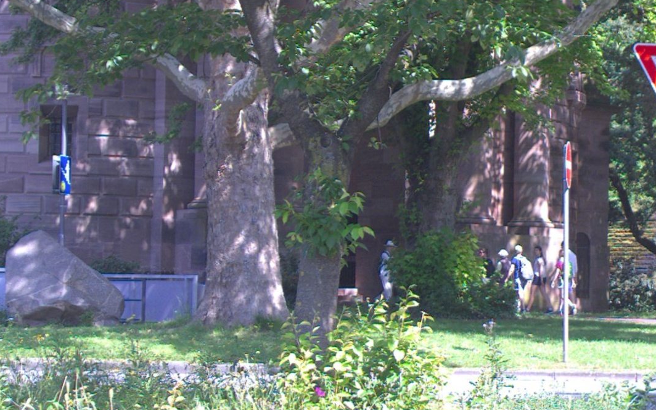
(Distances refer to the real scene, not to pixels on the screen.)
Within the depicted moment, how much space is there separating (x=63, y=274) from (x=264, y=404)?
2084 cm

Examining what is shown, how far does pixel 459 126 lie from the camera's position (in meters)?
42.9

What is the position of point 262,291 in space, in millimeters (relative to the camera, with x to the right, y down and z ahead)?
(-935, 1237, 30402)

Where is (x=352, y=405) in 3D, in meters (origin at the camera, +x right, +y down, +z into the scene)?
(0.15, 1.22, 12.95)

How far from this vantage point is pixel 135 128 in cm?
5113

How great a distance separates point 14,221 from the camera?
4580cm

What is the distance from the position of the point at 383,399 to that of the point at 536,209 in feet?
145

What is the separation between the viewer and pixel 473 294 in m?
42.3

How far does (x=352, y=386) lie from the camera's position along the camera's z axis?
43.4ft

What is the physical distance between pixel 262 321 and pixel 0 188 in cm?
2213

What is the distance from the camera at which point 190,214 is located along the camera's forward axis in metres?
51.3

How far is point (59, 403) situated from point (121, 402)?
0.50 metres

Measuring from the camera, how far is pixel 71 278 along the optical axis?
33.0 metres

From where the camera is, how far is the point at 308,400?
12889mm

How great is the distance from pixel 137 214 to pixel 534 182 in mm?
12118

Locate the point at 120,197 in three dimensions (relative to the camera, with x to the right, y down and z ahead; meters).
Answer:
(-5.01, -0.18, 50.96)

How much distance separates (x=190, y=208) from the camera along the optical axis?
2022 inches
